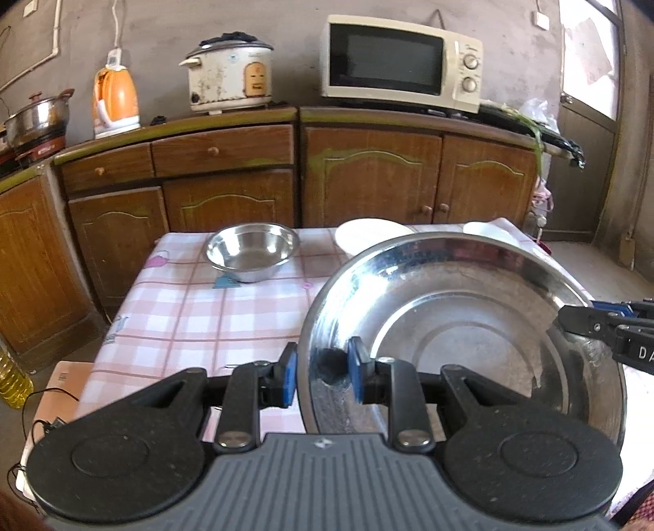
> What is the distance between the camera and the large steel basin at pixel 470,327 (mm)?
roughly 187 millimeters
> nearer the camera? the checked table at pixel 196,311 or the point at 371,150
the checked table at pixel 196,311
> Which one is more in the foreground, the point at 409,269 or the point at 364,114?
the point at 409,269
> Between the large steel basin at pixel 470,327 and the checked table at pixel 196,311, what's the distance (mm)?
roughly 392 millimeters
